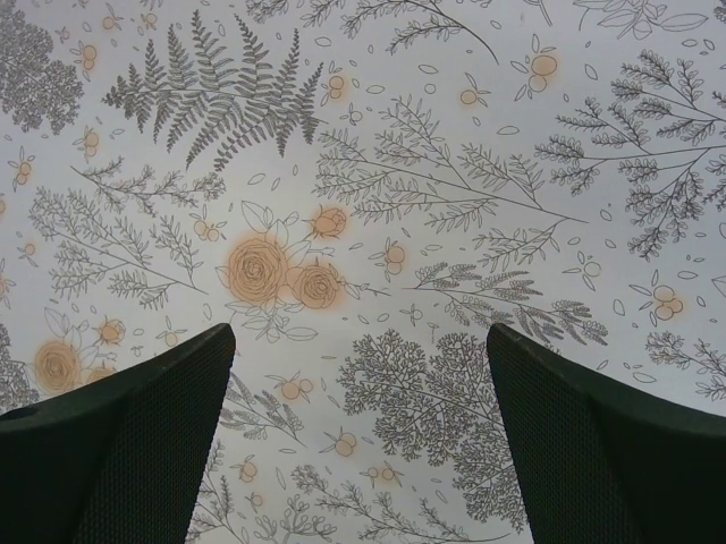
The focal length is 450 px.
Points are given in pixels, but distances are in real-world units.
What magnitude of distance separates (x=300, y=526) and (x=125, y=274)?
201 millimetres

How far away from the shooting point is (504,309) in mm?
247

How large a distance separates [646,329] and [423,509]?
15.9 cm

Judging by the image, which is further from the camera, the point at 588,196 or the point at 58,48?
the point at 58,48

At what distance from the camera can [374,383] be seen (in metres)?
0.26

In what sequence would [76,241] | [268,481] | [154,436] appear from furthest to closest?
[76,241] > [268,481] > [154,436]

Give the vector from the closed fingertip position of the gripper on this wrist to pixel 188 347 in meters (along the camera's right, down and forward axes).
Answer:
(-0.046, 0.000, -0.029)

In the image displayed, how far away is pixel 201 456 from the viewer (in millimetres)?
120

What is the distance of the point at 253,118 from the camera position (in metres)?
0.28

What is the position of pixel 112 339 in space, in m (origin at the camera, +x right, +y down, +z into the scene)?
(-0.173, 0.043, 0.305)

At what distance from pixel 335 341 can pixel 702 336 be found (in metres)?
0.20

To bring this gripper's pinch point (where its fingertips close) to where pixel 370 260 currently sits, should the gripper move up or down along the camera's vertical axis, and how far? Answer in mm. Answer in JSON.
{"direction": "up", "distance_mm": 29}

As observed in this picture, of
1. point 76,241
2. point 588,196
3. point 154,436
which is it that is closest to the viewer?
point 154,436

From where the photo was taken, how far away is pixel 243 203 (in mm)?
281

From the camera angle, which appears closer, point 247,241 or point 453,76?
point 453,76

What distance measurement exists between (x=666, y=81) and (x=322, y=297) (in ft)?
0.71

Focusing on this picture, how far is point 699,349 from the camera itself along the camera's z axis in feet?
0.74

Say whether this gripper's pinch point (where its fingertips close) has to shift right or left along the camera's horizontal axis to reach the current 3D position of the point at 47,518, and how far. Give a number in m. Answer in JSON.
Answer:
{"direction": "left", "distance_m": 0.046}

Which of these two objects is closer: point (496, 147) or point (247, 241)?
point (496, 147)

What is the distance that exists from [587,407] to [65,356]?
345 mm

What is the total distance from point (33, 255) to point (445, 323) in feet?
0.97

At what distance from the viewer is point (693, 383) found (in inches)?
8.89

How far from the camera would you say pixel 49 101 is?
314 millimetres

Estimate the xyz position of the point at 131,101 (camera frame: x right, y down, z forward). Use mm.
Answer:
(-157, -119, 298)

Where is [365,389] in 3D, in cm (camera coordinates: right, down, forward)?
(0.1, 6.7, 26.5)

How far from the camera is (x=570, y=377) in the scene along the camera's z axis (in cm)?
9.7

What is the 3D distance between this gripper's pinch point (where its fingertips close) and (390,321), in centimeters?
11.3
